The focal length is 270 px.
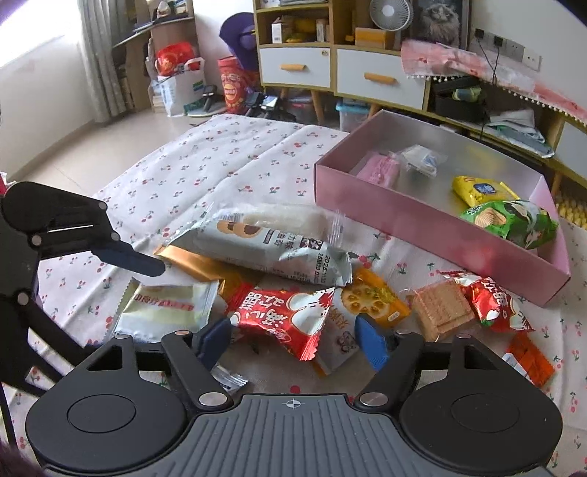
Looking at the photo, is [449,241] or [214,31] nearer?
[449,241]

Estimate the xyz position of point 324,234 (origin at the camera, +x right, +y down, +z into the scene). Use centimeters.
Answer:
(2.4, -1.5, 22.3)

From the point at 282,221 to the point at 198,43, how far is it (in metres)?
2.006

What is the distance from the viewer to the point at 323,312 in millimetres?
140

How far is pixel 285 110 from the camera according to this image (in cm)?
121.5

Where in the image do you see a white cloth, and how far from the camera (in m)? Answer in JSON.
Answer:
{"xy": [191, 173], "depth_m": 0.335}

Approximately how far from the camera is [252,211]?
9.23 inches

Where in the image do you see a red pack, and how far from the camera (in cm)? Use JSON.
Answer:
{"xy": [283, 316], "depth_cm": 14.4}

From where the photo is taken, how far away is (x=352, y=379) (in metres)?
0.154

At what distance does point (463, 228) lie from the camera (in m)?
0.184

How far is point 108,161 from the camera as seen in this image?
127.2 centimetres

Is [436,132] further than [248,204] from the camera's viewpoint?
Yes

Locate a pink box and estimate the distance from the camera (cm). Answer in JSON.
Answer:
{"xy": [422, 224], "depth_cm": 20.7}

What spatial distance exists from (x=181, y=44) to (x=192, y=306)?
185.1cm

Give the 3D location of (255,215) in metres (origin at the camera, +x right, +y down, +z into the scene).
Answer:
(-0.033, -0.032, 0.231)

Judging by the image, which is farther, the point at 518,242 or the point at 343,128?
the point at 343,128

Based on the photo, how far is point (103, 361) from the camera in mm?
66

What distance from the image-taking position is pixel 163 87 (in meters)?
1.406

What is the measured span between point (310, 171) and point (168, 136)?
4.611ft

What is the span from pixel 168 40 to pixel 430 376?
7.075ft
